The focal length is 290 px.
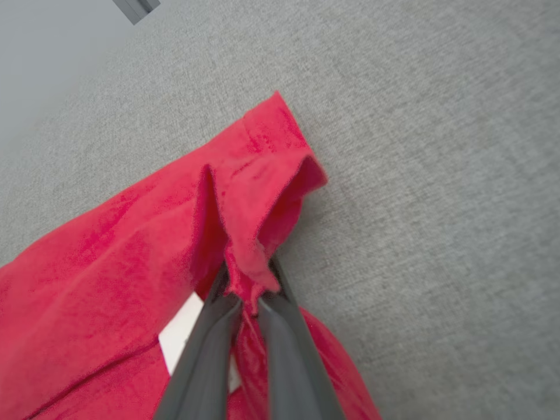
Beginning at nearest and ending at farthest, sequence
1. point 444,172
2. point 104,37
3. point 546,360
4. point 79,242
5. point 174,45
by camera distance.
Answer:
point 546,360, point 444,172, point 79,242, point 174,45, point 104,37

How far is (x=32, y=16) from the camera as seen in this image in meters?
0.463

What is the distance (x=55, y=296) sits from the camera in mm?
120

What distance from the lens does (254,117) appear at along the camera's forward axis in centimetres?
11.8

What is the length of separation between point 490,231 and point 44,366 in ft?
0.537

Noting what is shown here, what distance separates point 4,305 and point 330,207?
168 millimetres

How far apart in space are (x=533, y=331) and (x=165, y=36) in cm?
25.9

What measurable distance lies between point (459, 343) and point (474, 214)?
3.7cm

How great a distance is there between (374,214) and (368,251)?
1.3 centimetres

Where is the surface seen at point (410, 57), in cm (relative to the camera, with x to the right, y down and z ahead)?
(5.0, -5.8, 12.0)

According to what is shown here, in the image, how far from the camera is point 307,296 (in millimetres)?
95

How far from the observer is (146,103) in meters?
0.175

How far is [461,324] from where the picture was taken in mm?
80

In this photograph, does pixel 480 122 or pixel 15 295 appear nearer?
pixel 480 122

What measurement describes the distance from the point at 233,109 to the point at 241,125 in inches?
0.97

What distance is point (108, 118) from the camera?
18.9cm

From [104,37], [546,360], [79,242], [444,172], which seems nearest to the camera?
[546,360]

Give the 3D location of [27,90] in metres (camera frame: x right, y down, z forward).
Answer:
(-0.517, -0.248, 0.543)

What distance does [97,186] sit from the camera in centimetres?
15.7

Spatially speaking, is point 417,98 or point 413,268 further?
point 417,98

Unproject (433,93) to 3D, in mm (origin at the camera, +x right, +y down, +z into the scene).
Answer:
(54, -41, 110)

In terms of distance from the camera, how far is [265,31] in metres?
0.159

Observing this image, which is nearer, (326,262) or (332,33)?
(326,262)
